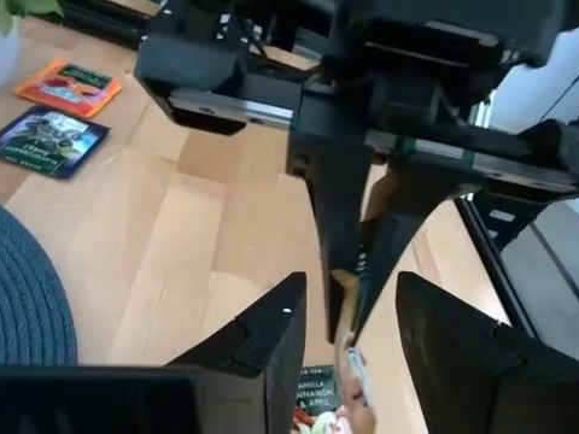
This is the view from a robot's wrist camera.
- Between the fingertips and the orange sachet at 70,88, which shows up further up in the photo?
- the orange sachet at 70,88
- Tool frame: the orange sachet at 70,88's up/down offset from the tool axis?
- up 4.9 centimeters
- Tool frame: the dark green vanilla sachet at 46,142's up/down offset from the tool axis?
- up 1.0 centimeters
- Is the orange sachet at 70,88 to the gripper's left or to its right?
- left
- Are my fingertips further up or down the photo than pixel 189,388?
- up
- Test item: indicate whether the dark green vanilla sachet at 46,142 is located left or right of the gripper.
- left
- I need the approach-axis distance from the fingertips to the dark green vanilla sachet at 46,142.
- around 20.9 centimeters
